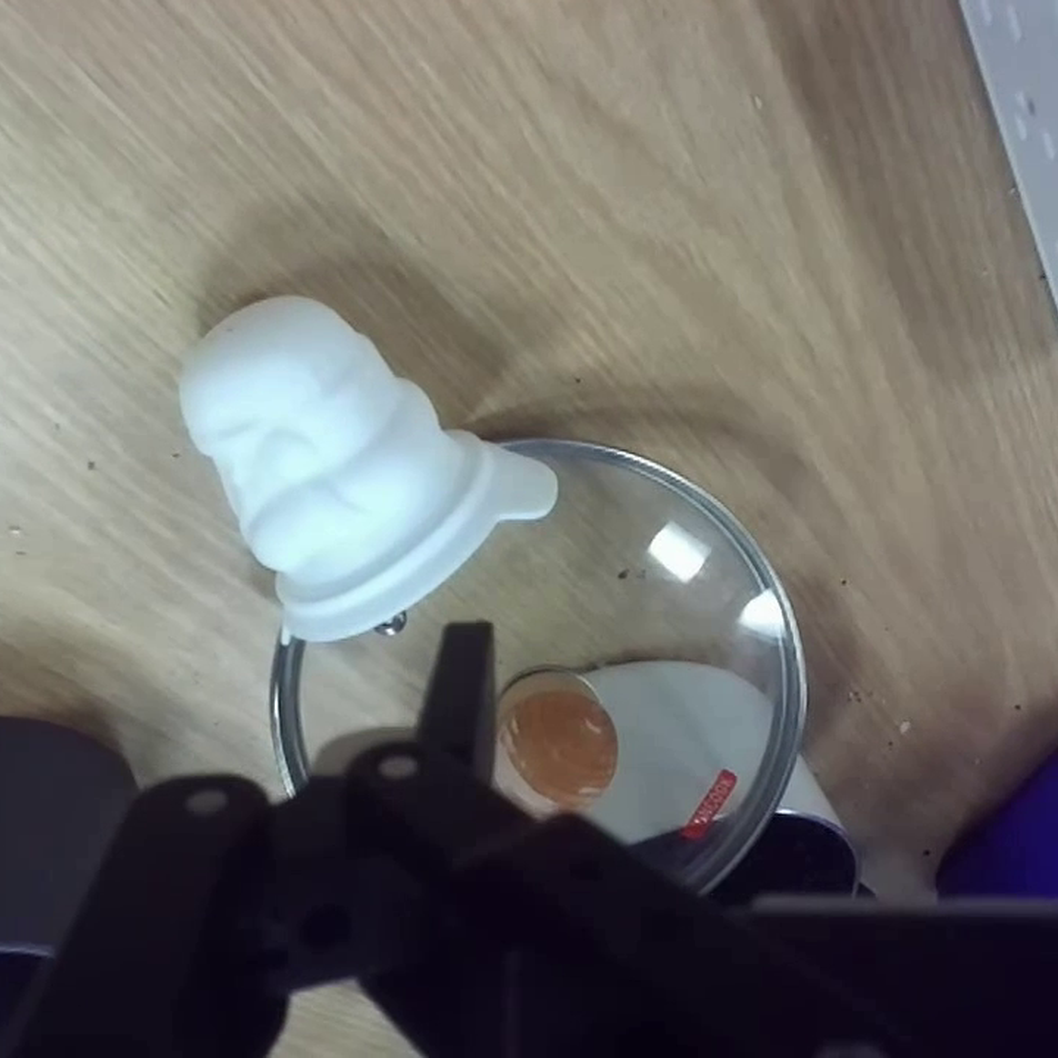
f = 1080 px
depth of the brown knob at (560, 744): 304mm
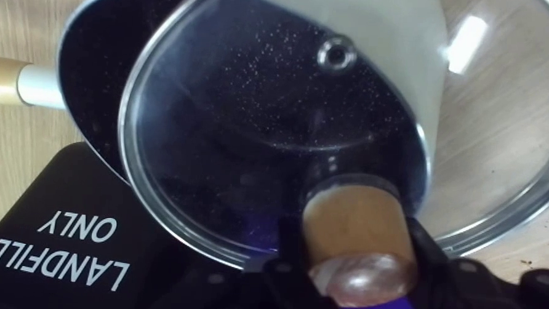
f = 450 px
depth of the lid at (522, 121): 231mm
